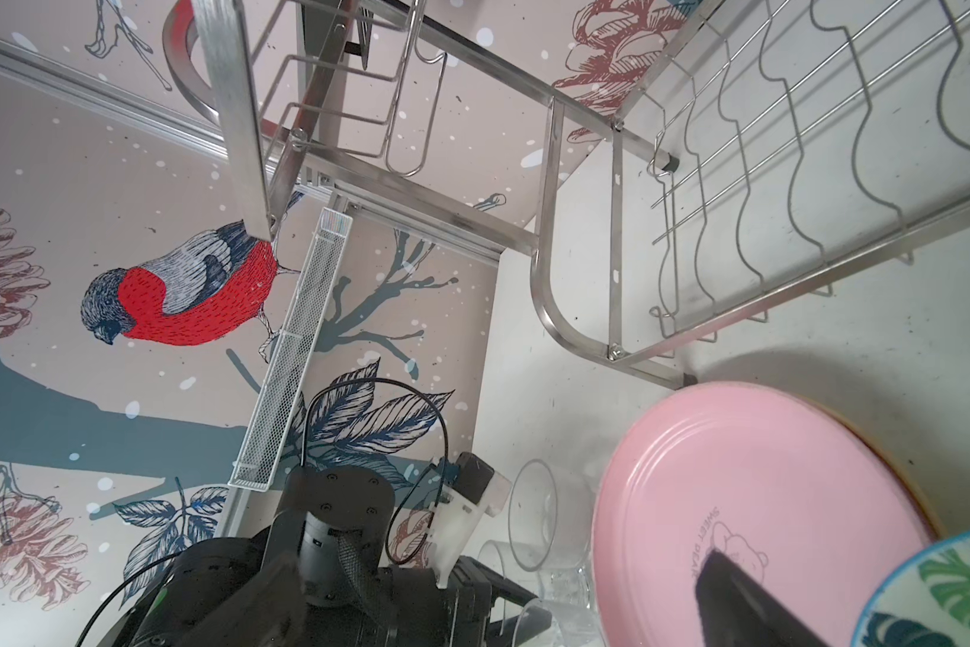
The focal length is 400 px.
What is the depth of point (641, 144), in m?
0.40
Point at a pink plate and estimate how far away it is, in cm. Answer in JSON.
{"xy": [738, 471], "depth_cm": 25.1}
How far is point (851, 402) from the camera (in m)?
0.23
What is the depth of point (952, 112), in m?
0.22
